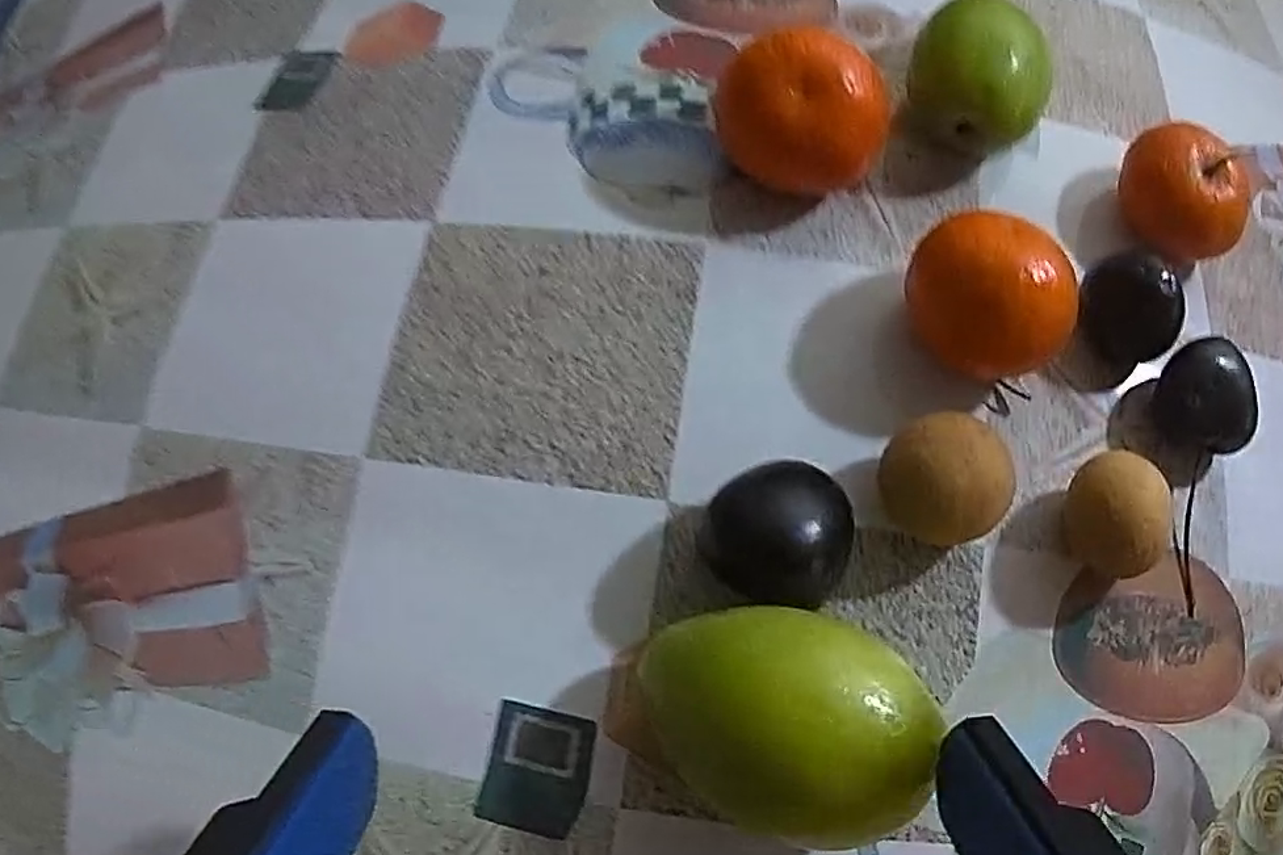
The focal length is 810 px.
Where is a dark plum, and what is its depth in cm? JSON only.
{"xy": [778, 532], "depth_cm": 14.1}
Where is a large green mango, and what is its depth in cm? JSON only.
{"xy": [791, 725], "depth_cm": 11.9}
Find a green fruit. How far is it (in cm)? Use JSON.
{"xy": [978, 68], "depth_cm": 15.6}
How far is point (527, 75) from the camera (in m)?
0.20
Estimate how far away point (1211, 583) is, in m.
0.15
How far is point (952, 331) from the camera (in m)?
0.15
